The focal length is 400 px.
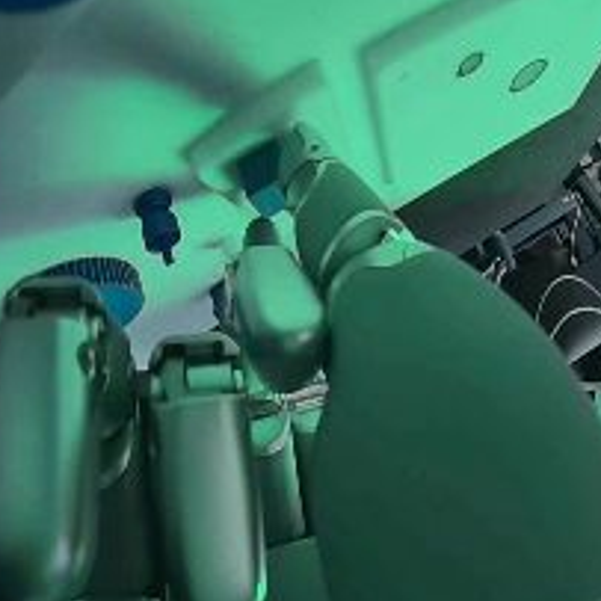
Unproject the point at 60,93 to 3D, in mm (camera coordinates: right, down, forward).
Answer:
(-62, -41, 88)

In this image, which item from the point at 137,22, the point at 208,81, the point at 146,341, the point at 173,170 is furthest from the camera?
the point at 146,341

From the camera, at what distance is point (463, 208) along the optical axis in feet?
1.26

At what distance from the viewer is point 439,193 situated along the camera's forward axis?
0.30 metres

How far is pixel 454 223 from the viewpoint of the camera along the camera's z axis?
0.42m

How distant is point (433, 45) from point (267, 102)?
0.196 feet

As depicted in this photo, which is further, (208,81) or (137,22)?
(208,81)

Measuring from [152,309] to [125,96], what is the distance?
14.7cm

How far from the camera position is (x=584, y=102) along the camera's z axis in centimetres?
26.5

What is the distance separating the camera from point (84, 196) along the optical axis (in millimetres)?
124

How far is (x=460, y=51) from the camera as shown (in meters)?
0.13

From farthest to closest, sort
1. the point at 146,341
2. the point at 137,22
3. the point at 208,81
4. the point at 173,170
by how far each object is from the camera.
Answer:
the point at 146,341 → the point at 173,170 → the point at 208,81 → the point at 137,22

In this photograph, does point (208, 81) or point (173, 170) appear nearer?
point (208, 81)

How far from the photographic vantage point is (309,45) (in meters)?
0.12

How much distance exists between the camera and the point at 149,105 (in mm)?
107

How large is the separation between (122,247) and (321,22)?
0.353 feet

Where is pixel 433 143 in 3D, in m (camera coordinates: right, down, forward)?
(0.069, -0.067, 0.195)

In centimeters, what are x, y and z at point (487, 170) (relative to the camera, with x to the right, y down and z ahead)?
(15.7, -9.1, 30.7)

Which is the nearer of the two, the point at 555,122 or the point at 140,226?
the point at 140,226

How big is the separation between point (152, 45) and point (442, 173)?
0.21 metres

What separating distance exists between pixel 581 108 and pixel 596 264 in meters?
1.31

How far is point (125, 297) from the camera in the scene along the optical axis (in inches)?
6.64

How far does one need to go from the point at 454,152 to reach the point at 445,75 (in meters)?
0.09
